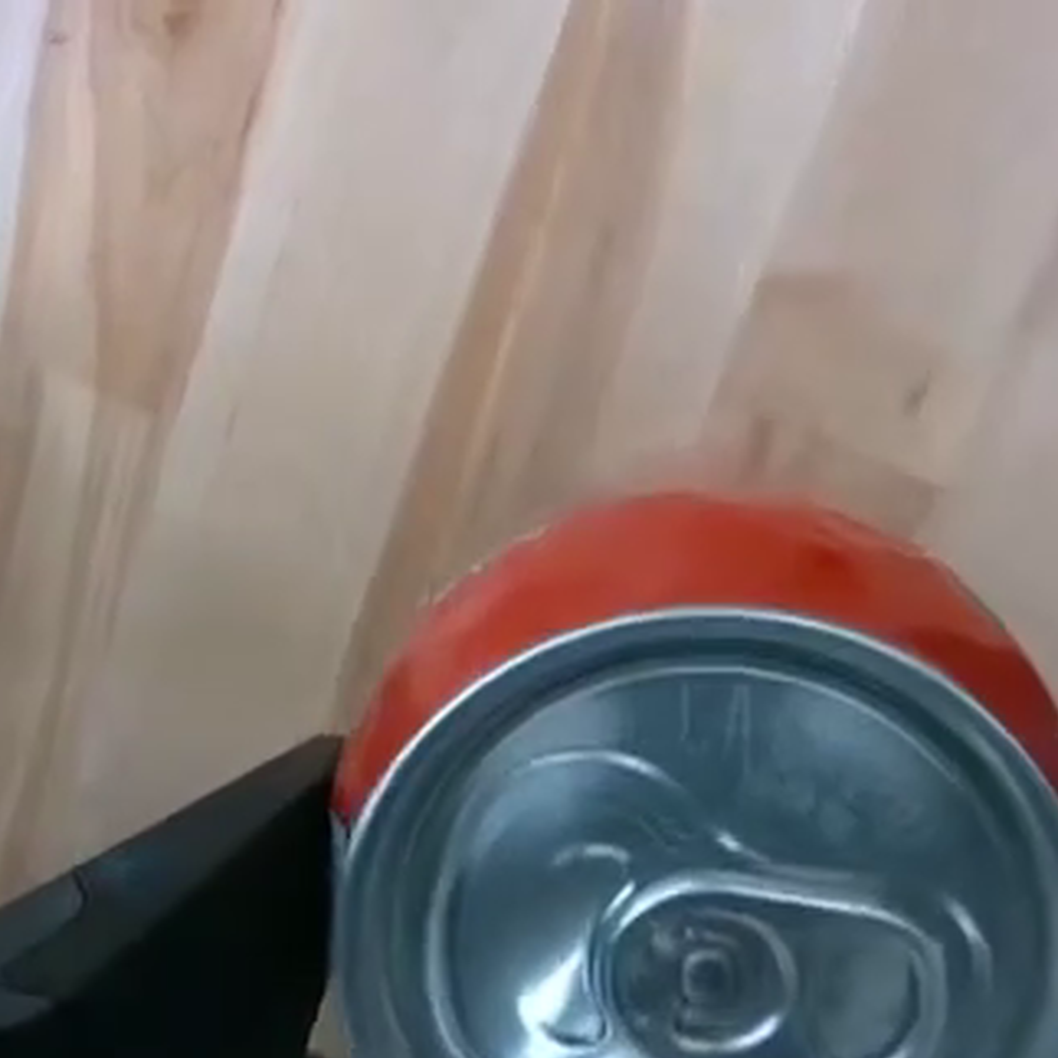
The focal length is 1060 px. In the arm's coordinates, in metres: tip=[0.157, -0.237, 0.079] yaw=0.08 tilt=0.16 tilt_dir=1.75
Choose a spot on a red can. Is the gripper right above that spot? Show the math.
Red can: at (709, 859)
Spot straight below the gripper: (693, 784)
Gap right in the picture ~ -0.002 m
Gap up in the picture ~ 0.006 m (as if seen from straight overhead; perspective puts the point's pixel below the landing spot)
Picture right, in the arm's axes = (cos(yaw), sin(yaw)) = (cos(0.08), sin(0.08)) = (0.997, 0.080)
Picture up, in the arm's axes = (-sin(yaw), cos(yaw)) = (-0.080, 0.997)
Move = gap right * picture right + gap up * picture up = -0.002 * (0.997, 0.080) + 0.006 * (-0.080, 0.997) = (-0.002, 0.006) m
Target = tip + move = (0.157, -0.237) + (-0.002, 0.006) = (0.155, -0.231) m
Distance to move = sqrt((-0.002)**2 + 0.006**2) = 0.006 m
Lined up (within 0.02 m)? 0.006 < 0.02, so yes
